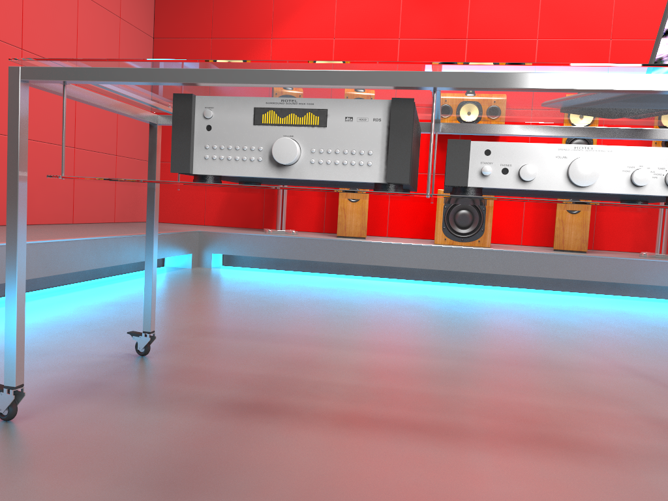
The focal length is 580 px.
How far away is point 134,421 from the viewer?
1.16 metres

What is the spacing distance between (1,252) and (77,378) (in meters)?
1.00

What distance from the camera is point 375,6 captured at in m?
4.38

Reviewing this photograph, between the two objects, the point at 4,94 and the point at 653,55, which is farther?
the point at 4,94

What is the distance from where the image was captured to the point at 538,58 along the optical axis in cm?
419

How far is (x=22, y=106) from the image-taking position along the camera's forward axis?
1070 millimetres

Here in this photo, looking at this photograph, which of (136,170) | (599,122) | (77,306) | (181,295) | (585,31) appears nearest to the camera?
(599,122)

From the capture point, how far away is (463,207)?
12.4 feet

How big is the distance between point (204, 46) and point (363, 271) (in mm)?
2285

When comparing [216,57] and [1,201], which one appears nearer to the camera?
[1,201]

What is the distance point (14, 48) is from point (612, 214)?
3998 mm

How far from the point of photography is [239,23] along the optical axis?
458 cm

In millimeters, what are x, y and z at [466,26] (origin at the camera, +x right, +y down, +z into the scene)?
(980, -1654, 4271)

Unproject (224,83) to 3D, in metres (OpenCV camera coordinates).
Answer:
(-0.19, -0.29, 0.99)

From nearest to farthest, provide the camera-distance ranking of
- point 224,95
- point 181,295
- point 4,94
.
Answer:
point 224,95
point 181,295
point 4,94

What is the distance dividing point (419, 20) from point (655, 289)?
2.50m

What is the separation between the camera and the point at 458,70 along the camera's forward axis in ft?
3.13

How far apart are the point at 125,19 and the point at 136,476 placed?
13.6 feet

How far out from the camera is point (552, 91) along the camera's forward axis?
91 centimetres

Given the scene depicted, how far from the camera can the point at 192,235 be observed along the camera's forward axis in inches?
150

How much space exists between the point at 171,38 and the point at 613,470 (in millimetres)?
4585

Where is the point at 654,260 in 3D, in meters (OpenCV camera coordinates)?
(1.89, 0.06, 3.40)

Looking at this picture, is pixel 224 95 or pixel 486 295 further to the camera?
pixel 486 295
